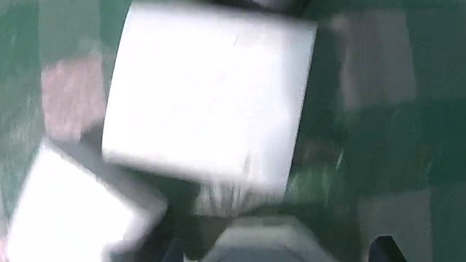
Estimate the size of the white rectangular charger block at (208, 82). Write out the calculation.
Physical span ≈ 4.9 cm
Edges: (190, 178), (223, 8)
Span in pixels = √((223 − 190)² + (178 − 8)²) = 173 px
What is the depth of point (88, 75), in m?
0.12
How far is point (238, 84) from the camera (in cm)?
9.0
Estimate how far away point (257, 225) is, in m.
0.10
